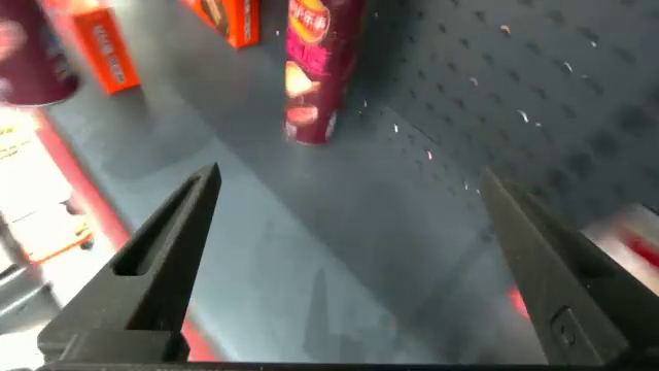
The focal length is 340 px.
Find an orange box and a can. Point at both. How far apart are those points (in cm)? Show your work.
Orange box: at (83, 17), depth ≈ 33.5 cm
Can: at (323, 30), depth ≈ 28.8 cm
Difference in the image plane ≈ 24.5 cm
Depth difference = 33.5 − 28.8 = 4.7 cm
Total distance = √(difference in the image plane² + depth difference²) = √(24.5² + 4.7²) = 24.9 cm
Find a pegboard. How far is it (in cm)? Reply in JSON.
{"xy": [518, 78], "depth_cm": 28.6}
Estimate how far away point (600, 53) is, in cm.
23.8
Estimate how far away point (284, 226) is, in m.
0.355
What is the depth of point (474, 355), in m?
0.318
